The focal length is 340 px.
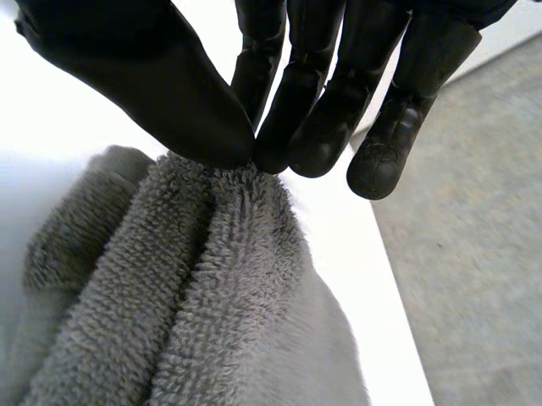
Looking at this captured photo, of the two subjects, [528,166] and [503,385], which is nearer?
[503,385]

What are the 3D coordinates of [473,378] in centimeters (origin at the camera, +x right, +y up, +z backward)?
(32.2, -28.0, -51.7)

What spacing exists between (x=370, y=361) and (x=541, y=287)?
0.311 m

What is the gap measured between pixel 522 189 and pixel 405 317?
0.311 m

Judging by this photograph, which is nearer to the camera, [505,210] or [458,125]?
[505,210]

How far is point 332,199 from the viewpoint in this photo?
58.1 centimetres

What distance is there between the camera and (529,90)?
25.72 inches

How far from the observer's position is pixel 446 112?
74.8 centimetres

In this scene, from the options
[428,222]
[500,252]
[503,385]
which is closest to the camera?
[503,385]

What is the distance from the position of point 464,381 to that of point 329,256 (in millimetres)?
308

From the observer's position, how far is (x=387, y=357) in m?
0.477

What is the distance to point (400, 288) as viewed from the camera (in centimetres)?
64.3

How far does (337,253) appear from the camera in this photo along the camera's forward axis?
0.502m

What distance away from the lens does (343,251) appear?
521 millimetres

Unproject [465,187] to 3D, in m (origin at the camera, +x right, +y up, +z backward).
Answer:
(0.388, 0.025, -0.651)

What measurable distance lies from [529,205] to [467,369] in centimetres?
29.6

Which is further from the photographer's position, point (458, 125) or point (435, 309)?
point (458, 125)

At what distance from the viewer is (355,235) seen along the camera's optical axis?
1.941 ft

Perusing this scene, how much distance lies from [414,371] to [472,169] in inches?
15.67

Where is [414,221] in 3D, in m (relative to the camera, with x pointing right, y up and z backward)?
(0.302, -0.043, -0.686)

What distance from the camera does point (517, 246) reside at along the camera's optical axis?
0.556m

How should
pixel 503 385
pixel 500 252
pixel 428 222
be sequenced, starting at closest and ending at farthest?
pixel 503 385
pixel 500 252
pixel 428 222

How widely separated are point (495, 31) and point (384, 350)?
2.247ft
